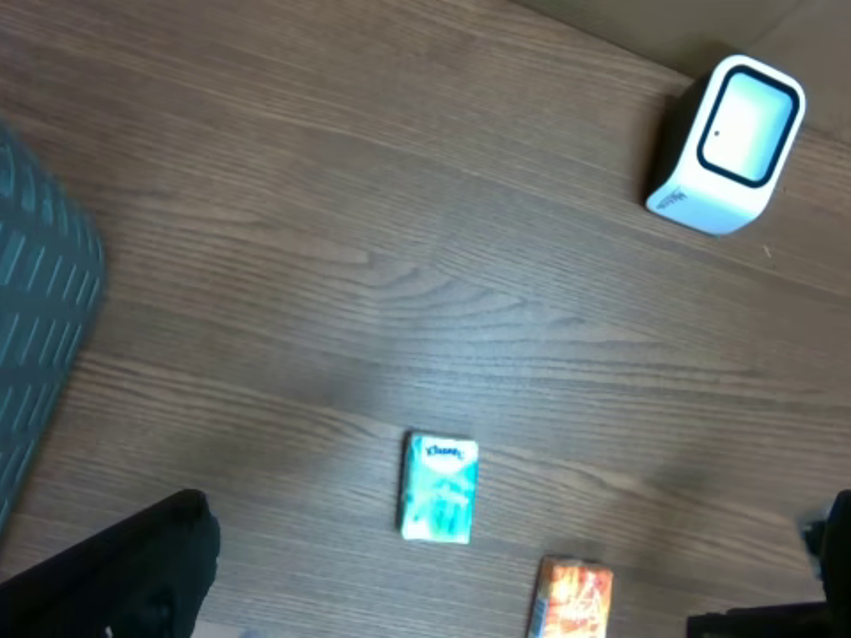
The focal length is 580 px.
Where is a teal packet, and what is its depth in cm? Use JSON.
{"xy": [440, 481], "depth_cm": 41.9}
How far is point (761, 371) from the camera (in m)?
0.53
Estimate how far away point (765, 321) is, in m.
0.54
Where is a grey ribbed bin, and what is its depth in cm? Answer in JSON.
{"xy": [15, 257], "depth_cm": 24.9}
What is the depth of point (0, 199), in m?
0.23
